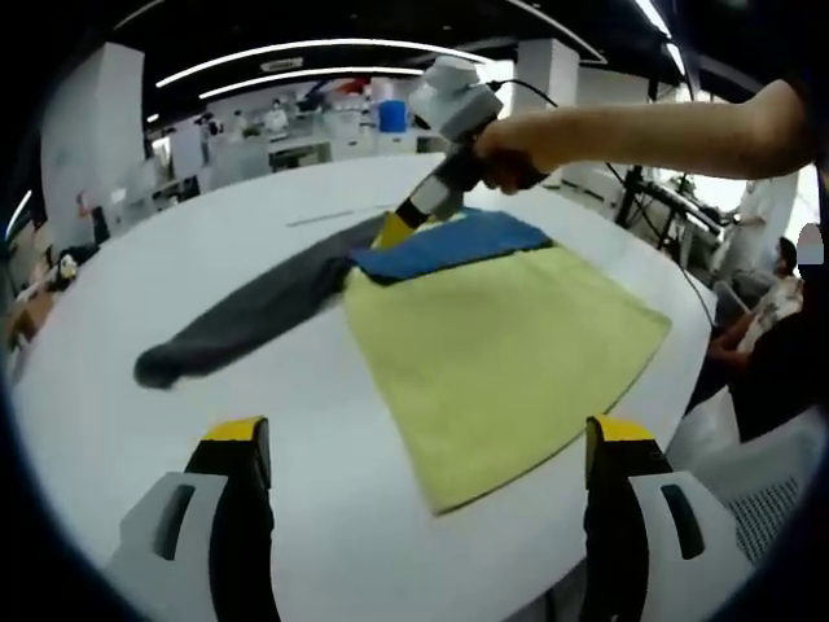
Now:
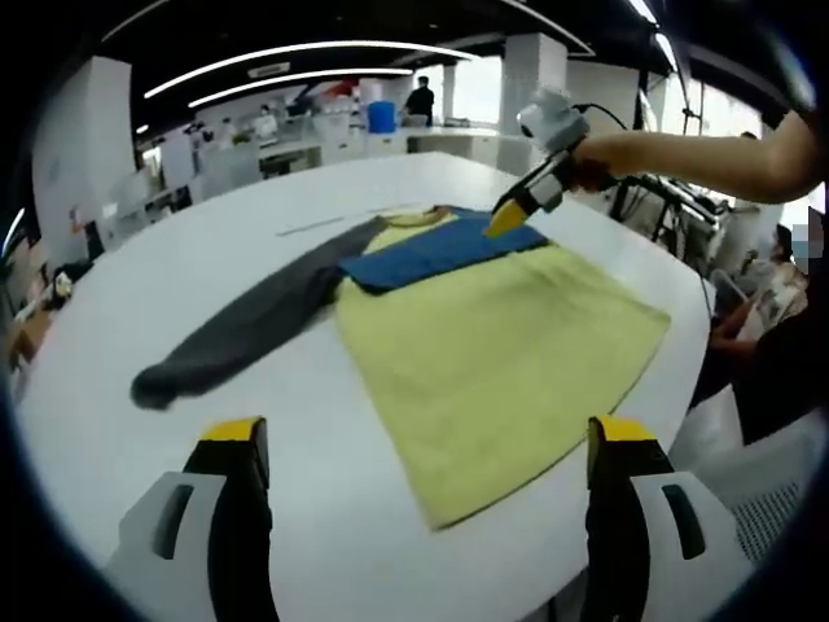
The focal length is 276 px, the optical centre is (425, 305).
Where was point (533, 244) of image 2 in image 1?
[538, 244]
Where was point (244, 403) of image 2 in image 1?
[249, 386]
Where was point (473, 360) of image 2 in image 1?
[477, 352]
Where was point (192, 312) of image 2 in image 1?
[199, 297]
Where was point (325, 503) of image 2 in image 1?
[327, 485]
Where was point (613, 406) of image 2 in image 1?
[610, 404]
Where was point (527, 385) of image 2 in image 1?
[529, 378]
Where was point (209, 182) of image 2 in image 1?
[218, 173]
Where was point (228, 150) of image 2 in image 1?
[238, 143]
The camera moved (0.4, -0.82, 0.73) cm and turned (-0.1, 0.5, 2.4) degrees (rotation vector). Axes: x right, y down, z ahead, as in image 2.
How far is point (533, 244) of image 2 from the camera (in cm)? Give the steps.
In image 1: (538, 244)
Lens distortion: too large to triangulate
Depth by eye ≈ 39.7 cm
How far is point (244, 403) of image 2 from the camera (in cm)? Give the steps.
In image 1: (249, 386)
Lens distortion: too large to triangulate
Depth by eye ≈ 18.3 cm
